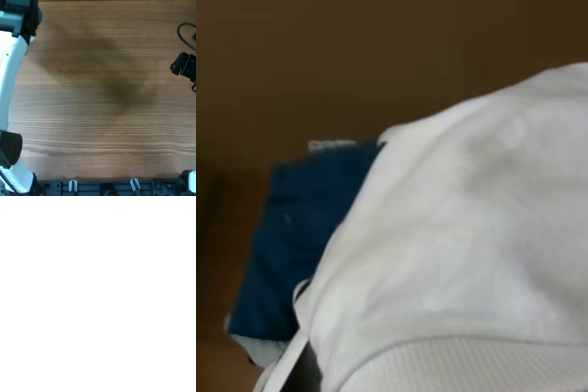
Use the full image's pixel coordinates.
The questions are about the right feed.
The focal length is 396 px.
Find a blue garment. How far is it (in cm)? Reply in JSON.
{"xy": [297, 255], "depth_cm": 39.3}
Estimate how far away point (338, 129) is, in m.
0.486
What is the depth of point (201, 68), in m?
0.442
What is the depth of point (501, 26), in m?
0.290
